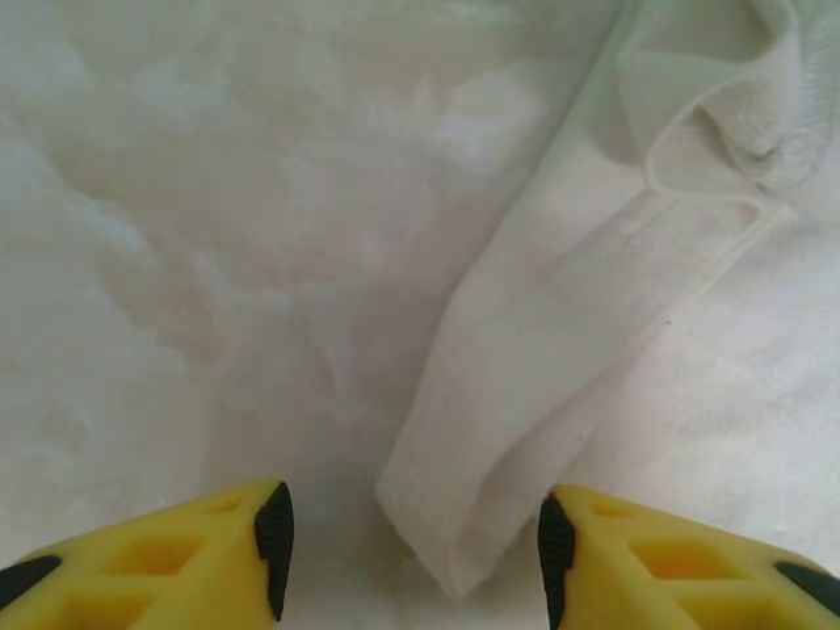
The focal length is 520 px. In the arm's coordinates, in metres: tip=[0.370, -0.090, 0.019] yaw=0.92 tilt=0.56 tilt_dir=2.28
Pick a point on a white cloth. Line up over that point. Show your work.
White cloth: pixel (613, 235)
Spot straight below the gripper: (411, 500)
Offset right in the image ≈ 0.041 m
Offset up in the image ≈ 0.053 m
Image right, in the arm's axes = (cos(yaw), sin(yaw)) = (cos(0.92), sin(0.92)) = (0.606, 0.796)
Image up, in the arm's axes = (-sin(yaw), cos(yaw)) = (-0.796, 0.606)
Move = offset right × image right + offset up × image up = 0.041 × (0.606, 0.796) + 0.053 × (-0.796, 0.606) = (-0.017, 0.065) m
New position = tip + move = (0.370, -0.090) + (-0.017, 0.065) = (0.353, -0.025) m
Length of the move = √((-0.017)² + 0.065²) = 0.067 m
Lined up to begin with (within 0.02 m)? 0.067 ≥ 0.02, so no
